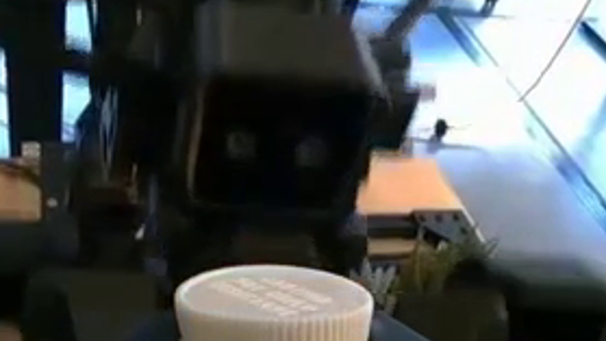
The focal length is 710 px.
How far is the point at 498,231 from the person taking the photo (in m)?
2.213

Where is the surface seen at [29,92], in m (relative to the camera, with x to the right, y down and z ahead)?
(-0.303, -0.087, 0.752)

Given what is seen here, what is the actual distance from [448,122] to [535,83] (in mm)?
574

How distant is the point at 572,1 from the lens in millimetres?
3741

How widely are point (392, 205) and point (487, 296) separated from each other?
61.5 centimetres

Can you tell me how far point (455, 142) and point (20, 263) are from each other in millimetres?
2474

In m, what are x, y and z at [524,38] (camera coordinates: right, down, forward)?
(0.968, -0.583, 3.331)

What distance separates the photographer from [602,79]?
3.160 metres

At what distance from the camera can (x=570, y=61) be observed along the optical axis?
3.225 m

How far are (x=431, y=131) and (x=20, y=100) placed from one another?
1.965 m

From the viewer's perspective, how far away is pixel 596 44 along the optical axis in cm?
341.0

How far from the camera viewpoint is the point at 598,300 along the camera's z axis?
186mm

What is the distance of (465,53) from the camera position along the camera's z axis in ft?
10.202

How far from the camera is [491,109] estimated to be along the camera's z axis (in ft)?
9.117

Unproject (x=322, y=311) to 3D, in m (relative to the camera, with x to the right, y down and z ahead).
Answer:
(0.002, 0.018, 0.089)

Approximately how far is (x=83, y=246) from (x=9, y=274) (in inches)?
0.69

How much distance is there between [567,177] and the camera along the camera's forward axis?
254.0cm
